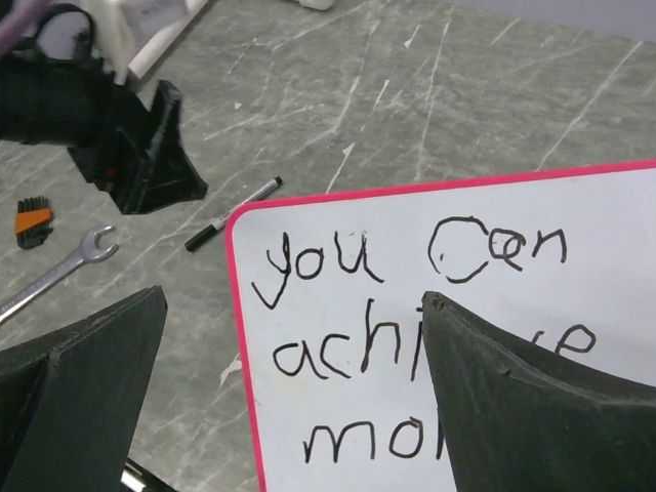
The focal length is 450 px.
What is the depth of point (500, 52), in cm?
58.4
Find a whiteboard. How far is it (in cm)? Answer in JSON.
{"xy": [578, 253], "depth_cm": 30.8}
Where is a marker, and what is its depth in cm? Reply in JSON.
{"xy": [271, 187], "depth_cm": 55.1}
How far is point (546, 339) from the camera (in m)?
0.32
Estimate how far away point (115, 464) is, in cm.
11.3
